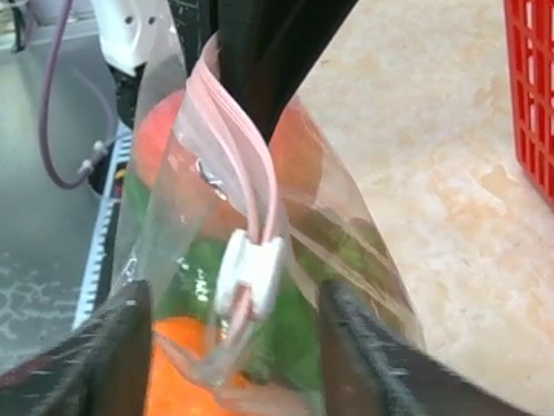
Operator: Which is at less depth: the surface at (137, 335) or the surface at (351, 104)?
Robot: surface at (137, 335)
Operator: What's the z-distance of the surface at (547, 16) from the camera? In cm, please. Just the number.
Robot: 42.4
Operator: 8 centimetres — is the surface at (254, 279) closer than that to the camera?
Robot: no
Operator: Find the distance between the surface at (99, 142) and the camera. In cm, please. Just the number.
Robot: 72.9
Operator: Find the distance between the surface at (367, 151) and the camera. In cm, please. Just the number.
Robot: 65.0
